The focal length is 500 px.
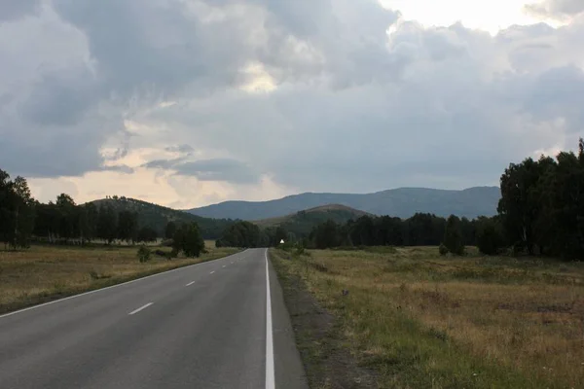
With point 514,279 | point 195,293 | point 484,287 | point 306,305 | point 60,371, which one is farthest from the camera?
point 514,279

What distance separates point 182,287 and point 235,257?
4856 centimetres

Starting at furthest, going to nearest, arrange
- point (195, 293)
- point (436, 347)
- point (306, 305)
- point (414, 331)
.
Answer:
point (195, 293), point (306, 305), point (414, 331), point (436, 347)

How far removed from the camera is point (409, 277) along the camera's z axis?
37531 mm

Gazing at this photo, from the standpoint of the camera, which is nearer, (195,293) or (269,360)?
(269,360)

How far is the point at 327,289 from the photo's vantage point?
2184cm

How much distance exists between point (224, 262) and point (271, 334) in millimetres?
42749

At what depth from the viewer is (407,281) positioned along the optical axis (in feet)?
111

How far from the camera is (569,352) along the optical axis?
36.5 ft

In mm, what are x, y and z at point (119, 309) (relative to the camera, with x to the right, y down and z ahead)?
(-5208, 3477, 15117)

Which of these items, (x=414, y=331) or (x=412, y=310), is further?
(x=412, y=310)

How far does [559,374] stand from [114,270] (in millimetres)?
35360

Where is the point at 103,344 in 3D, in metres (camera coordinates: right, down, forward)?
(-3.67, 2.93, 9.78)

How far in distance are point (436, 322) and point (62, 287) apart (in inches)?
682

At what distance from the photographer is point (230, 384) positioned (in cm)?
702

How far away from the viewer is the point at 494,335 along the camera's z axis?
12.9 meters

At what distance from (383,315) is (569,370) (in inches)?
207

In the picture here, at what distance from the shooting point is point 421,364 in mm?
7895

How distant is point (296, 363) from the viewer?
8.44 meters

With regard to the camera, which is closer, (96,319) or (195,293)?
(96,319)

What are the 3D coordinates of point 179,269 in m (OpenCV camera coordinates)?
(-8.58, 5.76, 38.28)

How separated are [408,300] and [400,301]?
149 cm

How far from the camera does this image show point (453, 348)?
31.4ft
